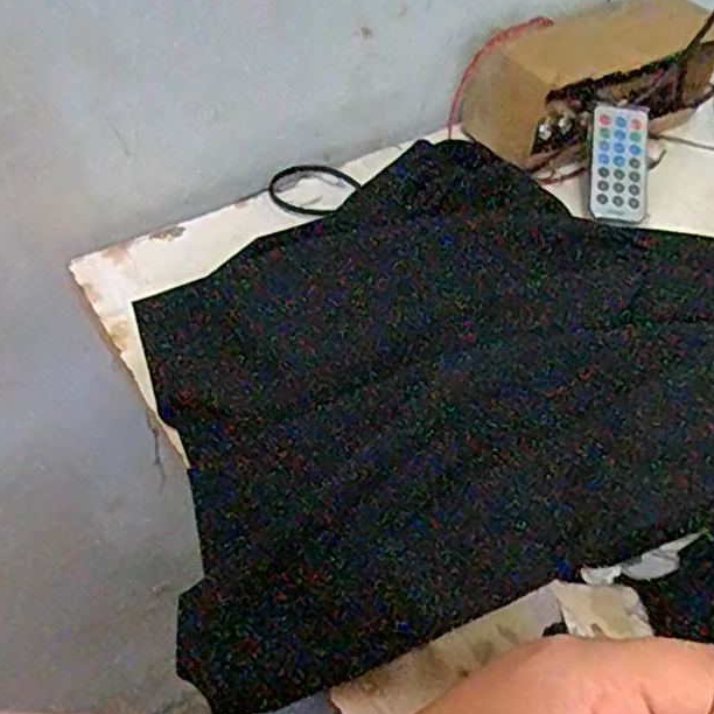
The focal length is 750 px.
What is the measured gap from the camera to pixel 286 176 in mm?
509

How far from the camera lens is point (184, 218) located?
49.9 centimetres

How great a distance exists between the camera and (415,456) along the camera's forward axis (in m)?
0.365

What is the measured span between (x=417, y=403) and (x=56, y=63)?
257 mm

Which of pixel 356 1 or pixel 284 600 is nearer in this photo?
pixel 284 600

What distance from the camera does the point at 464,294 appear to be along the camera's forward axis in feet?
1.321

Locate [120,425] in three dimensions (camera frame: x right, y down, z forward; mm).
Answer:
(-188, 54, 599)

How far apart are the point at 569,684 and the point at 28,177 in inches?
15.33

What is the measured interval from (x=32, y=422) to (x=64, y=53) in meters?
0.278

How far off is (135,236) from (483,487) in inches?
10.73

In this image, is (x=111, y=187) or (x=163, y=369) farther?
(x=111, y=187)

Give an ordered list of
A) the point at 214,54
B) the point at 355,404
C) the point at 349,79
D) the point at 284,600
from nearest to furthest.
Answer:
1. the point at 284,600
2. the point at 355,404
3. the point at 214,54
4. the point at 349,79

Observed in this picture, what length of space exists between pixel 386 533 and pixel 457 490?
0.041 metres

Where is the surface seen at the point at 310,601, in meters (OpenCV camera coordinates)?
(-0.020, 0.108, 0.331)

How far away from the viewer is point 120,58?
405 mm

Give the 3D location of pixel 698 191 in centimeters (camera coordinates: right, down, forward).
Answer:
(24.7, -11.9, 53.3)

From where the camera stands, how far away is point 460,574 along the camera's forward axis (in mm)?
339

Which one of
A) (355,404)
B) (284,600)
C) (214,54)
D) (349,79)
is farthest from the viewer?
(349,79)

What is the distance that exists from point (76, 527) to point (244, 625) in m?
0.366

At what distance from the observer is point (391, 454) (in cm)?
36.4

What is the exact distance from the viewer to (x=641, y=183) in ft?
1.653

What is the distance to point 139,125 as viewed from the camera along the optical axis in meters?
0.444

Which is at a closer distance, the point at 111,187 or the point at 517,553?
the point at 517,553
